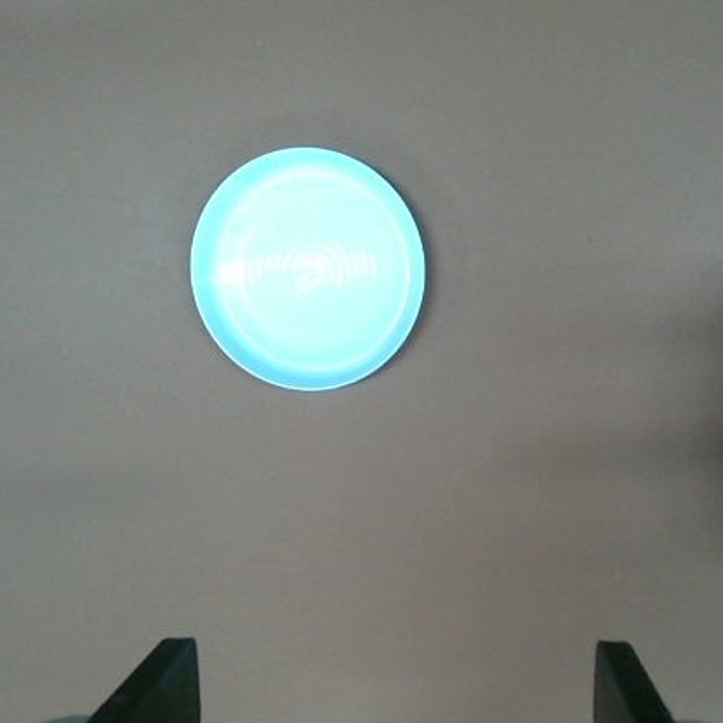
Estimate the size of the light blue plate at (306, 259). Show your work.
Actual size ≈ 18.5 cm
Edges: (308, 148), (308, 390)
Apparent size = 390 − 148 = 242 px
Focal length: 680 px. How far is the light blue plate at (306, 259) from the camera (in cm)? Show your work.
Distance from the camera = focal length × actual size / apparent size = 680 × 18.5 / 242 = 52.0 cm
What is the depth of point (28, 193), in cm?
54.0
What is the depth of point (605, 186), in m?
0.52
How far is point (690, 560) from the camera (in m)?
0.57
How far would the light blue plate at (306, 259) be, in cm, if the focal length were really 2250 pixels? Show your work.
Distance from the camera = focal length × actual size / apparent size = 2250 × 18.5 / 242 = 172.0 cm
